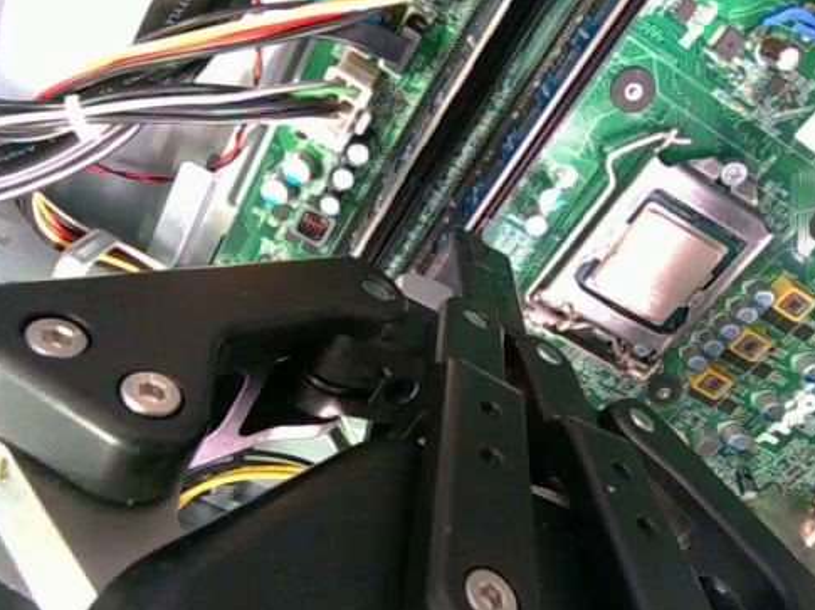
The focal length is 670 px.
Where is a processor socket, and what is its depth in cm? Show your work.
Pixel: (654, 257)
Endpoints: (576, 344), (716, 185)
Span in the image = sqrt((716 - 576)**2 + (344 - 185)**2) = 212 px
Real span ~ 6.6 cm
Distance from the camera = focal length * real span / span in the image = 670 * 6.6 / 212 = 20.9 cm
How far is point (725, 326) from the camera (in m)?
0.21
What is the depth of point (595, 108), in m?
0.18
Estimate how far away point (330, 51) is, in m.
0.18
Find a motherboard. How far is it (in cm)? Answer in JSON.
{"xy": [708, 160], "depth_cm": 18.6}
